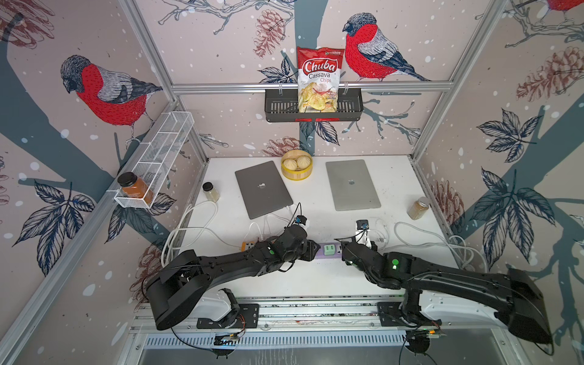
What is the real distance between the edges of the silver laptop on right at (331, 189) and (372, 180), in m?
0.216
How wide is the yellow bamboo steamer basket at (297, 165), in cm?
16.3
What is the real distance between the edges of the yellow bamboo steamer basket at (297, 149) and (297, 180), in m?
0.188
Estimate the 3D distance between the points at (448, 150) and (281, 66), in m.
0.827
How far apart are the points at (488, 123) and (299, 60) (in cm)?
72.9
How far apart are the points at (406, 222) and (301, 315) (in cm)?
58.3
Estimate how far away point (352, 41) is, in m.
0.849
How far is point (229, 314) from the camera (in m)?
0.636
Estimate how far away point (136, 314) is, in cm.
75.6
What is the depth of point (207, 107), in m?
1.044
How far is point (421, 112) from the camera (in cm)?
109.7
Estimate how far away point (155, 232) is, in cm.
86.6
